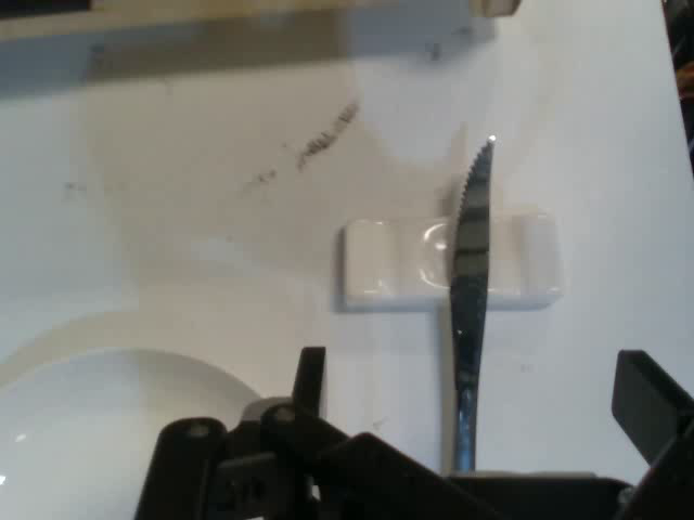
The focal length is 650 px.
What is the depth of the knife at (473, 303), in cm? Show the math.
Real size ≈ 1.6 cm
Opposite edges: (450, 303), (486, 304)
Apparent size = √((486 - 450)² + (304 - 303)²) = 36 px
Depth = focal length × real size / apparent size = 650 × 1.6 / 36 = 28.9 cm
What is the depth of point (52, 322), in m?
0.30
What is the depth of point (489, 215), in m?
0.30
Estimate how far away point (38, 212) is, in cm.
31.3
